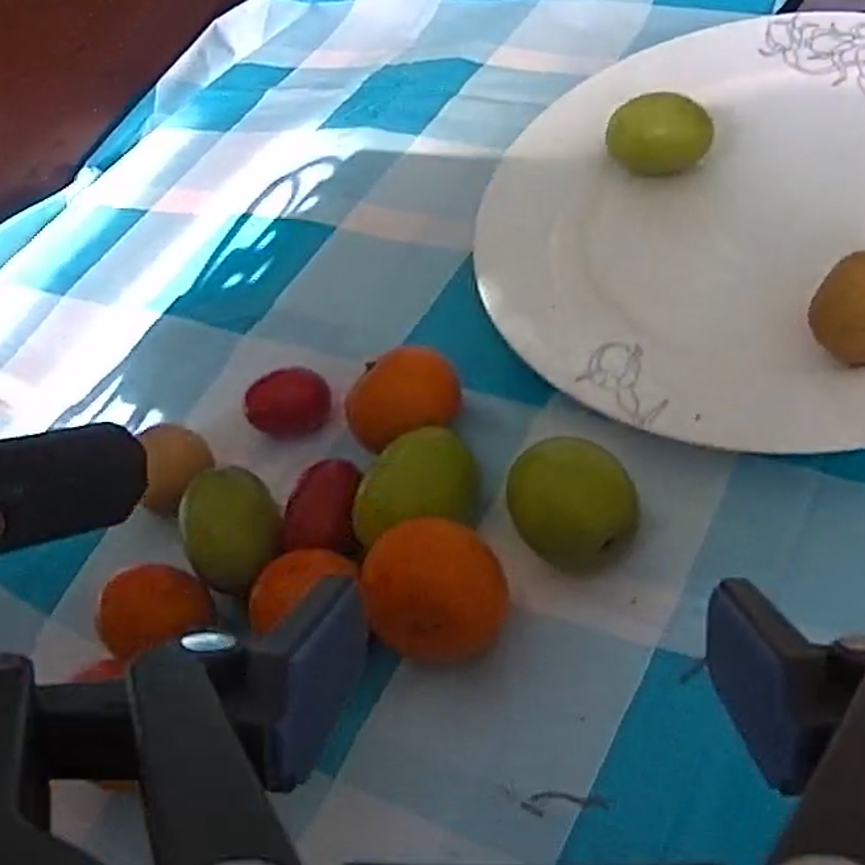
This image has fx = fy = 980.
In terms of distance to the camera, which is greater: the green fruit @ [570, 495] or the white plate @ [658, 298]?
Looks like the white plate.
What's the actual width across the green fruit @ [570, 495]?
3.3 cm wide.
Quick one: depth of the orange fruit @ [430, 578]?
Roughly 21.0 cm from the viewpoint.
